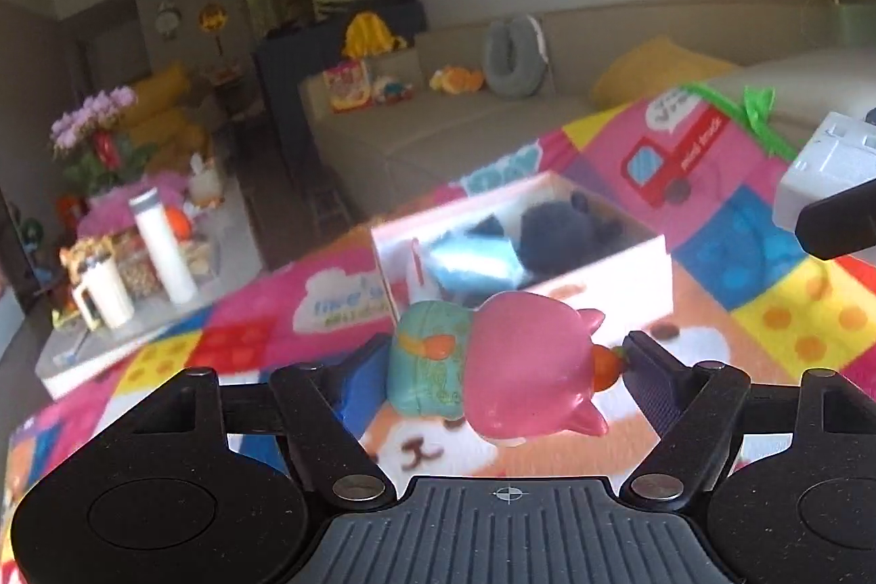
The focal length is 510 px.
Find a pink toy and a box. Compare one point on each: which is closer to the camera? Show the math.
Pink toy: pixel (530, 364), depth ≈ 12.6 cm
Box: pixel (627, 285), depth ≈ 35.3 cm
Compare the depths: 12.6 < 35.3
Answer: pink toy
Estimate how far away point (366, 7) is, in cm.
270.8
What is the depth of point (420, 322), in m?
0.137
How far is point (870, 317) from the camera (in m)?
0.289
